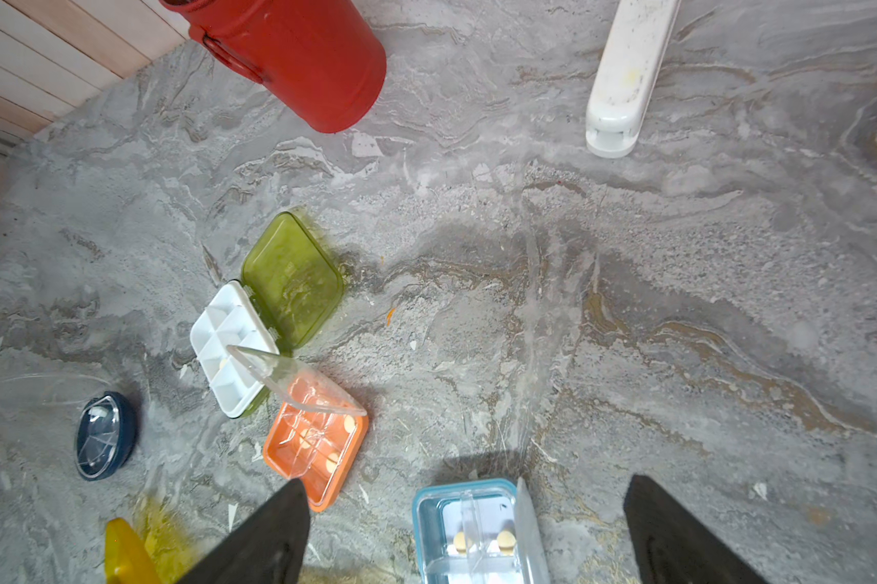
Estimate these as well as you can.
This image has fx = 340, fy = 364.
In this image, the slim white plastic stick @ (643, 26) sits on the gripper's right.
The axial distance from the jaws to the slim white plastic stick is 6 inches.
